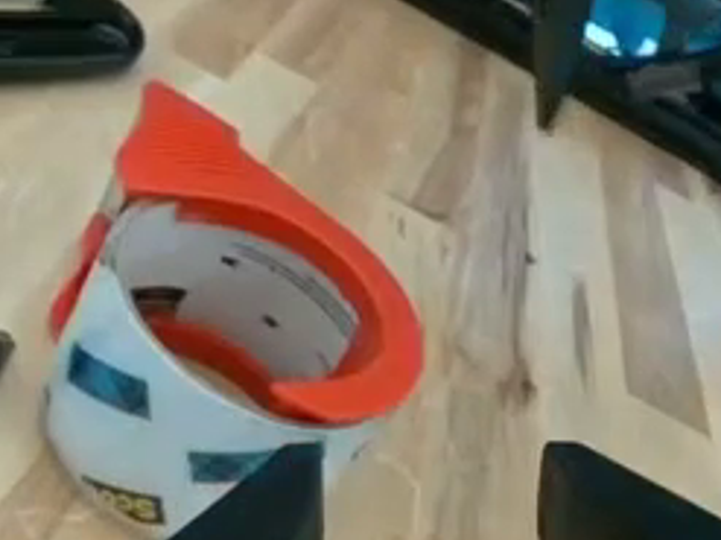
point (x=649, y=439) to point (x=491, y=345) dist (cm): 7.5
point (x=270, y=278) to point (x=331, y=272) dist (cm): 2.1
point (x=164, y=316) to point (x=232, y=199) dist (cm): 4.9
